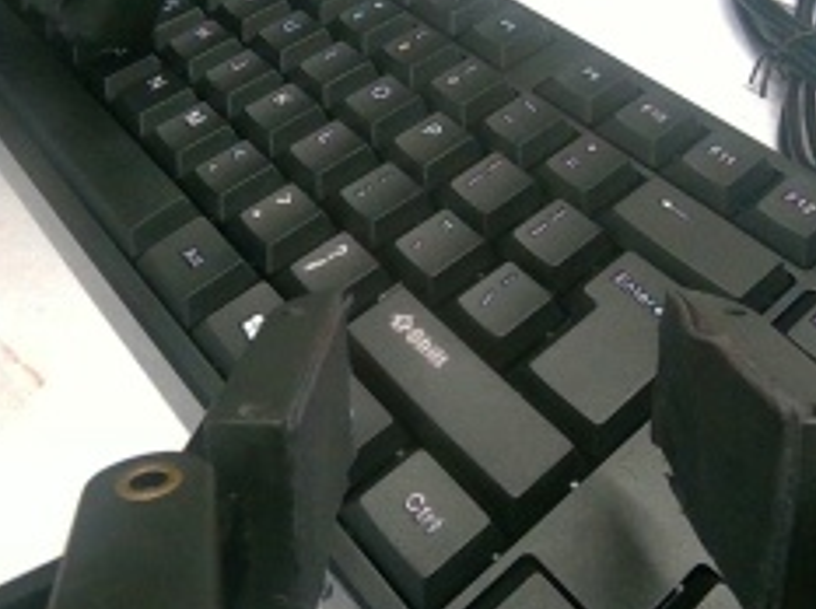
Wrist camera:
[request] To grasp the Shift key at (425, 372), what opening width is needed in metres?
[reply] About 0.018 m.
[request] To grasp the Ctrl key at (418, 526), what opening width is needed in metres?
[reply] About 0.018 m.
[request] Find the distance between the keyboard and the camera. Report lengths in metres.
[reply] About 0.177 m.
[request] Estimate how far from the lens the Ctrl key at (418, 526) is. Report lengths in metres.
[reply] About 0.119 m.
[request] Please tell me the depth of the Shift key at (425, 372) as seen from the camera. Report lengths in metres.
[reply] About 0.135 m.
